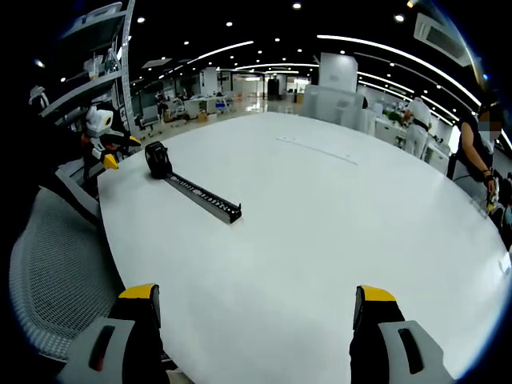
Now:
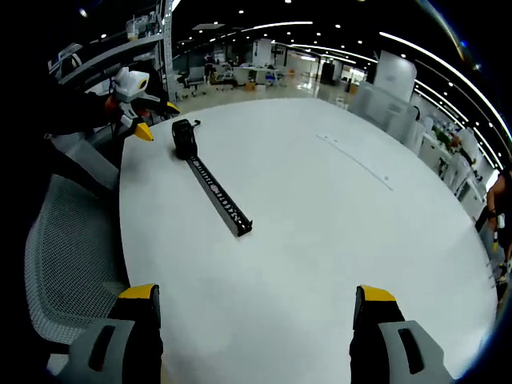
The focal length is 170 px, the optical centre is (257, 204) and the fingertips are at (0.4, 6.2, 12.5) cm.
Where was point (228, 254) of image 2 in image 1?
[221, 243]
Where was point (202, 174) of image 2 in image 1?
[182, 184]
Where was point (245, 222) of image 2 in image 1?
[234, 208]
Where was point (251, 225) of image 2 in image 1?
[240, 209]
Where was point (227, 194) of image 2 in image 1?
[210, 192]
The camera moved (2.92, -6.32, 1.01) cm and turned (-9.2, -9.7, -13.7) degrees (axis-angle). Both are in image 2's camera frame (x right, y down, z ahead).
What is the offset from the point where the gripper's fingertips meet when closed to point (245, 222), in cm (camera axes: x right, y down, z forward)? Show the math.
Same point in image 1: (234, 208)
Lens distortion: small
Corrected for the turn = (234, 208) rotated by (9.2, 9.7, 13.7) degrees = (266, 179)
Parallax in y = 179 - 222 = -43 px
Pixels from centre = 179 - 204 = -25 px
Depth = (focal length × move down - pixels from centre × move ahead) / parallax = (170 × (-6.32) - (-25) × 1.01) / (-43) = (-1074.4 - (-25.25)) / (-43) = -1049.15 / (-43) = 24.4 cm
Right of the camera ≈ -1.8 cm
Down from the camera ≈ 2.7 cm
From the fingertips = (right, down, depth) - fingertips = (-1.8, 2.7, 24.4) - (0.4, 6.2, 12.5) = (-2.2, -3.5, 11.9) cm
Is that point where the fingertips would close? no
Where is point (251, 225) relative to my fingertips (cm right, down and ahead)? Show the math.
Same point in image 1: (240, 209)
Lens distortion: small
Corrected for the turn = (240, 209) rotated by (9.2, 9.7, 13.7) degrees = (271, 181)
Parallax in y = 181 - 225 = -44 px
Pixels from centre = 181 - 204 = -23 px
Depth = (focal length × move down - pixels from centre × move ahead) / parallax = (170 × (-6.32) - (-23) × 1.01) / (-44) = (-1074.4 - (-23.23)) / (-44) = -1051.17 / (-44) = 23.9 cm
Right of the camera = (x - centre x) × depth / focal length = (251 - 257) × 23.9 / 170 = -0.8 cm
Down from the camera = (y - centre y) × depth / focal length = (225 - 204) × 23.9 / 170 = 3.0 cm
From the fingertips = (right, down, depth) - fingertips = (-0.8, 3.0, 23.9) - (0.4, 6.2, 12.5) = (-1.2, -3.2, 11.4) cm
Is that point where the fingertips would close? no
